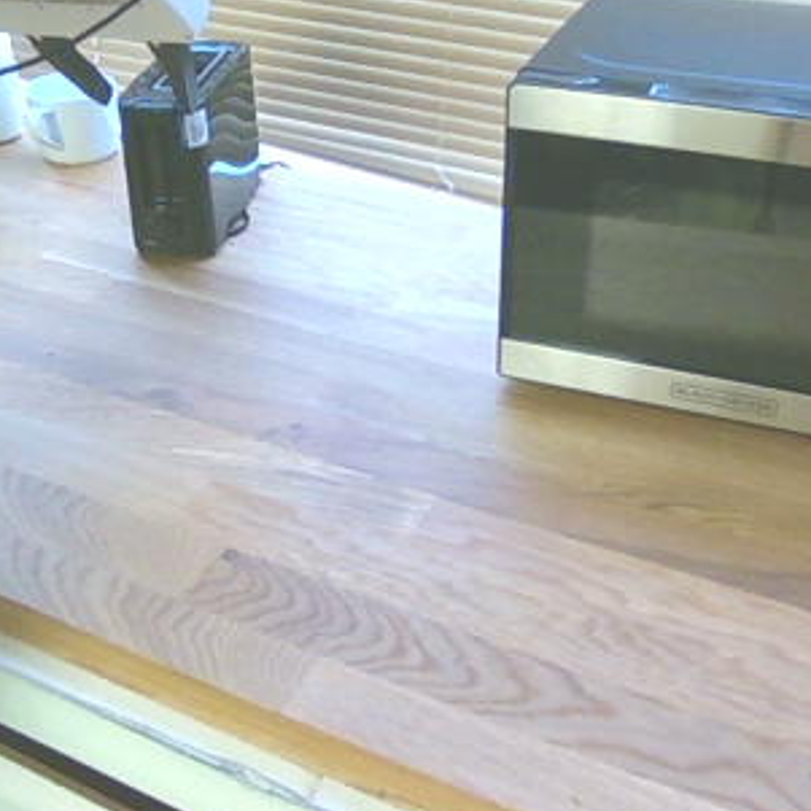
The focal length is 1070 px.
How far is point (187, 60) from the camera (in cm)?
84.7
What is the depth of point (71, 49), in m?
0.859
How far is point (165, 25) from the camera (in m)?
0.778
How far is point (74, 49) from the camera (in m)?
0.862
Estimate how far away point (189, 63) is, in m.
0.853
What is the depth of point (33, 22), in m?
0.819
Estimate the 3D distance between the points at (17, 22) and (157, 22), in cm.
13.0
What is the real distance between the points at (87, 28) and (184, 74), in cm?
7.9
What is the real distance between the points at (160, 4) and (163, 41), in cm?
6.3
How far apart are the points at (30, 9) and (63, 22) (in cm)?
2.5
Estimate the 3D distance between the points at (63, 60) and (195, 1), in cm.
16.4
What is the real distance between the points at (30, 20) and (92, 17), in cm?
6.0
